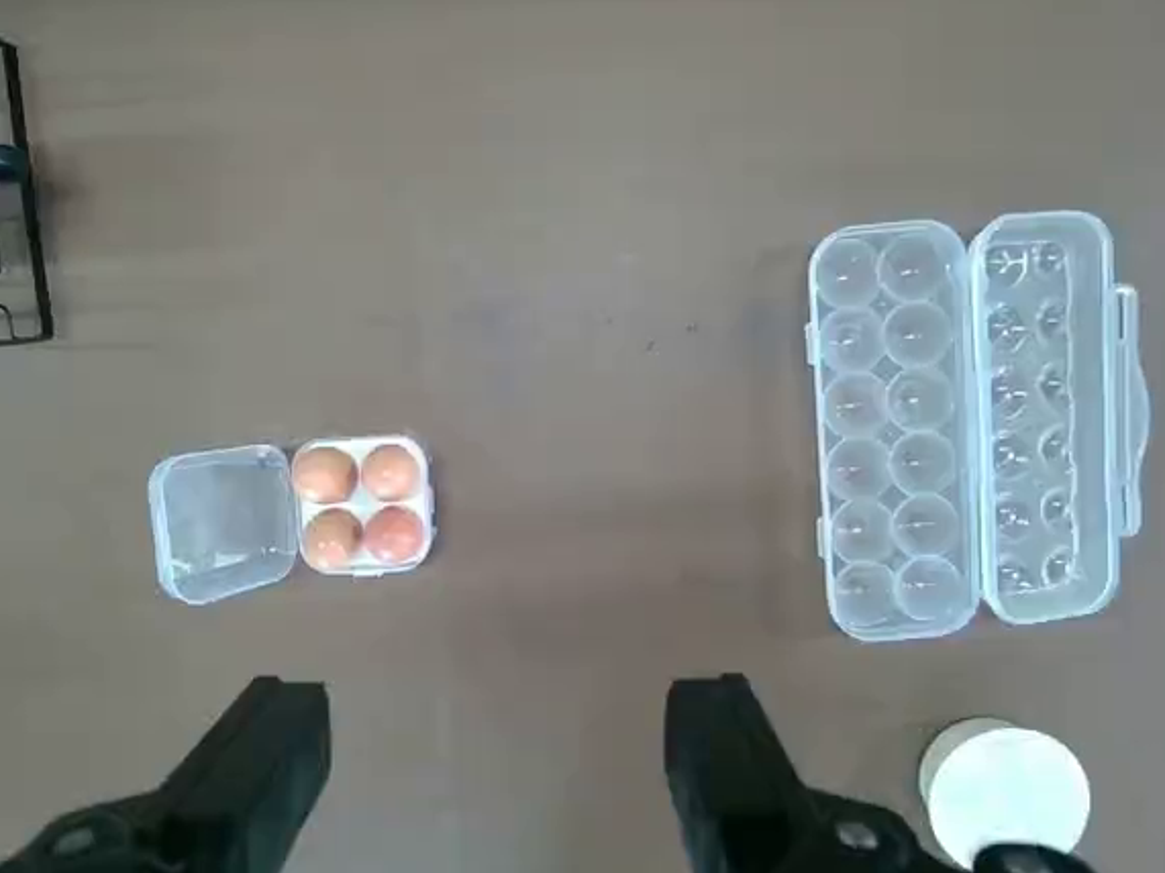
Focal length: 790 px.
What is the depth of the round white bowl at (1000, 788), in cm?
58.9
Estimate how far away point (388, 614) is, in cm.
63.4
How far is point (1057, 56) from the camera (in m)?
0.575
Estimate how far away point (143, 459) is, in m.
0.630
